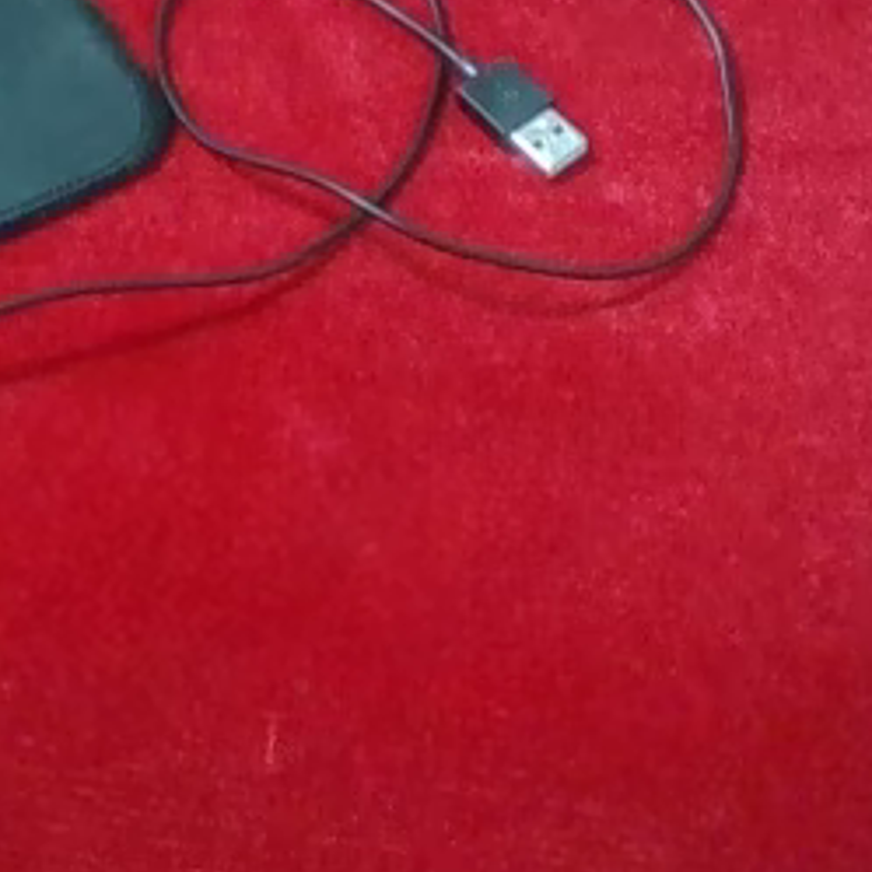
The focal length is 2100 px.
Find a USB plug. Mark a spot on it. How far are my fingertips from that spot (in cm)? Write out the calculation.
Where the fingertips would meet: at (313, 729), depth ≈ 12.0 cm
USB plug: at (513, 106), depth ≈ 46.2 cm
Ahead = object depth - fingertip depth = 46.2 - 12.0 = 34.2 cm
Right of the fingertips ≈ 5.7 cm
Down from the fingertips ≈ -4.9 cm
Straight-line distance = sqrt(ahead^2 + right^2 + down^2) = sqrt(34.2^2 + 5.7^2 + (-4.9)^2) = 35.0 cm
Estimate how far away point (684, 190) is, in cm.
45.0
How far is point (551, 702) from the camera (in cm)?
37.8
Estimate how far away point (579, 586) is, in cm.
39.3
